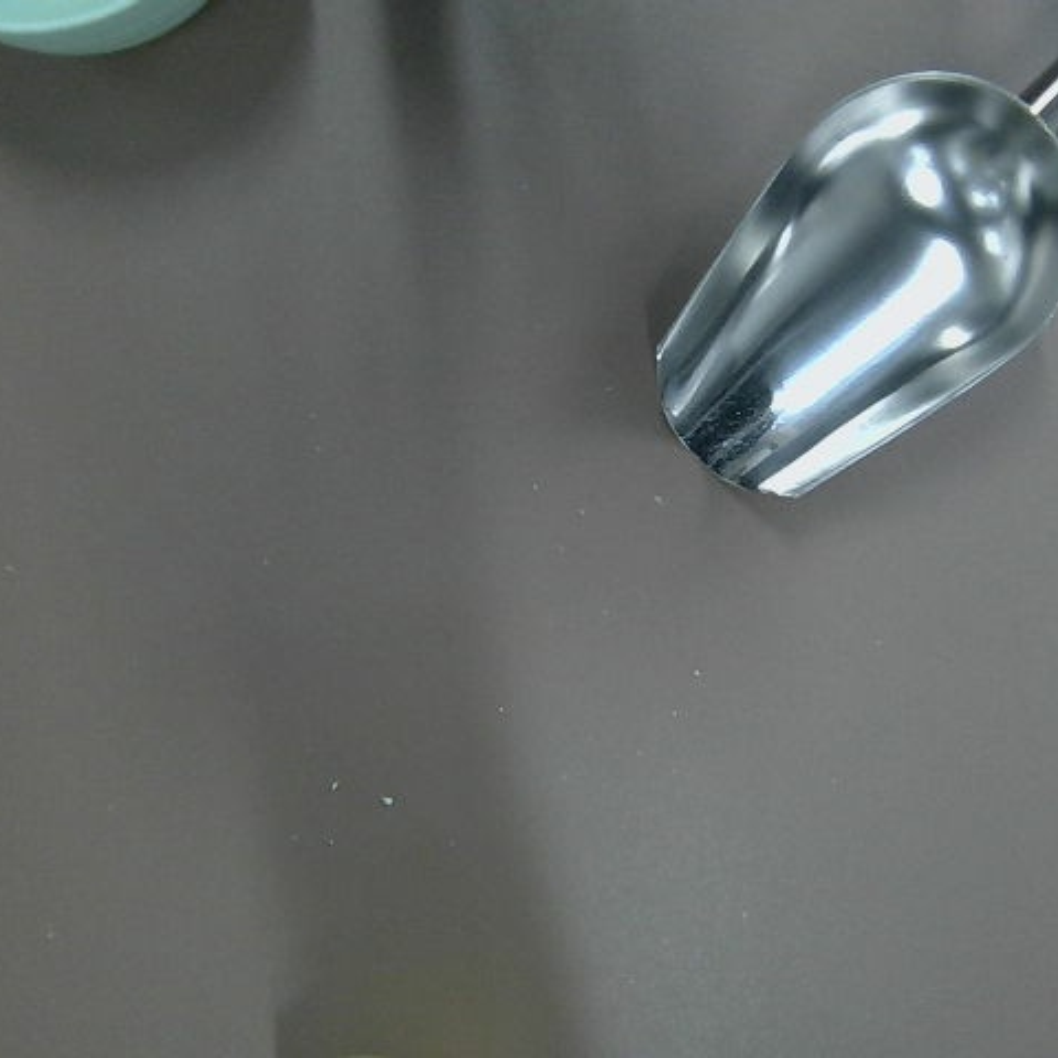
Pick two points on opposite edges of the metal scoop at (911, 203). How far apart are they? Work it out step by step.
Actual size ≈ 9.8 cm
Edges: (814, 128), (1052, 313)
Size in the image = √((1052 - 814)² + (313 - 128)²) = 301 px
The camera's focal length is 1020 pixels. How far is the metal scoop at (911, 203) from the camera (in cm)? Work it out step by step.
Distance from the camera = focal length · actual size / size in the image = 1020 · 9.8 / 301 = 33.2 cm
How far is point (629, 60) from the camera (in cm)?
36.1
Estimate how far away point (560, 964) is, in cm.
36.0
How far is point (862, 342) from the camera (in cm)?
33.8
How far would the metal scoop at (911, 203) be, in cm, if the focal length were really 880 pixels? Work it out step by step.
Distance from the camera = focal length · actual size / size in the image = 880 · 9.8 / 301 = 28.7 cm
